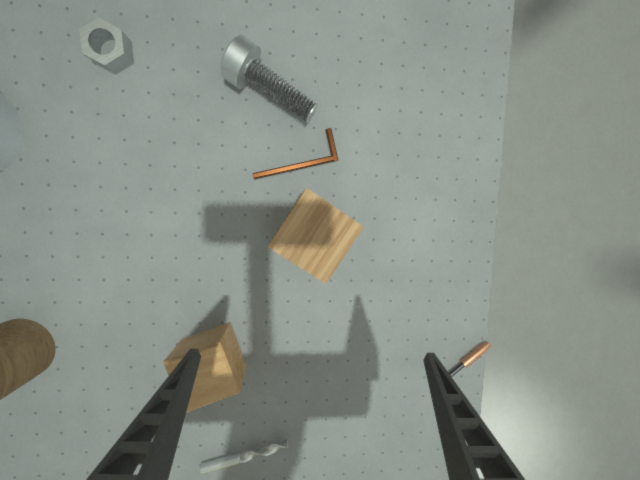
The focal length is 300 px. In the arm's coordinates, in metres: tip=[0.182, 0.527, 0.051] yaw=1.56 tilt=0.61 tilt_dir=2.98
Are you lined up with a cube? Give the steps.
Cube: pixel (315, 236)
Where the gripper would land if lowered vertically: (299, 284)
Error right in the picture ≈ 0.008 m
Error up in the picture ≈ 0.042 m
Picture right, in the arm's axes = (cos(yaw), sin(yaw)) = (cos(1.56), sin(1.56)) = (0.011, 1.000)
Picture up, in the arm's axes = (-sin(yaw), cos(yaw)) = (-1.000, 0.011)
Move = error right × picture right + error up × picture up = 0.008 × (0.011, 1.000) + 0.042 × (-1.000, 0.011) = (-0.042, 0.008) m
New position = tip + move = (0.182, 0.527) + (-0.042, 0.008) = (0.140, 0.535) m
Length of the move = √((-0.042)² + 0.008²) = 0.043 m
Lined up (within 0.02 m)? 0.043 ≥ 0.02, so no
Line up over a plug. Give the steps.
Plug: pixel (471, 357)
Where the gripper would land if lowered vertically: (299, 284)
Error right in the picture ≈ 0.148 m
Error up in the picture ≈ -0.063 m
Picture right, in the arm's axes = (cos(yaw), sin(yaw)) = (cos(1.56), sin(1.56)) = (0.011, 1.000)
Picture up, in the arm's axes = (-sin(yaw), cos(yaw)) = (-1.000, 0.011)
Move = error right × picture right + error up × picture up = 0.148 × (0.011, 1.000) + (-0.063) × (-1.000, 0.011) = (0.065, 0.147) m
New position = tip + move = (0.182, 0.527) + (0.065, 0.147) = (0.247, 0.674) m
Length of the move = √(0.065² + 0.147²) = 0.161 m
Lined up before the move (within 0.02 m)? 0.161 ≥ 0.02, so no
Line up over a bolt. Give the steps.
Bolt: pixel (253, 71)
Where the gripper would land if lowered vertically: (299, 284)
Error right in the picture ≈ -0.035 m
Error up in the picture ≈ 0.151 m
Picture right, in the arm's axes = (cos(yaw), sin(yaw)) = (cos(1.56), sin(1.56)) = (0.011, 1.000)
Picture up, in the arm's axes = (-sin(yaw), cos(yaw)) = (-1.000, 0.011)
Move = error right × picture right + error up × picture up = -0.035 × (0.011, 1.000) + 0.151 × (-1.000, 0.011) = (-0.151, -0.033) m
New position = tip + move = (0.182, 0.527) + (-0.151, -0.033) = (0.031, 0.494) m
Length of the move = √((-0.151)² + (-0.033)²) = 0.155 m
Lined up before the move (within 0.02 m)? 0.155 ≥ 0.02, so no
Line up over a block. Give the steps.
Block: pixel (213, 366)
Where the gripper would land if lowered vertically: (299, 284)
Error right in the picture ≈ -0.059 m
Error up in the picture ≈ -0.046 m
Picture right, in the arm's axes = (cos(yaw), sin(yaw)) = (cos(1.56), sin(1.56)) = (0.011, 1.000)
Picture up, in the arm's axes = (-sin(yaw), cos(yaw)) = (-1.000, 0.011)
Move = error right × picture right + error up × picture up = -0.059 × (0.011, 1.000) + (-0.046) × (-1.000, 0.011) = (0.045, -0.060) m
New position = tip + move = (0.182, 0.527) + (0.045, -0.060) = (0.227, 0.467) m
Length of the move = √(0.045² + (-0.060)²) = 0.075 m
Lined up before the move (within 0.02 m)? 0.075 ≥ 0.02, so no
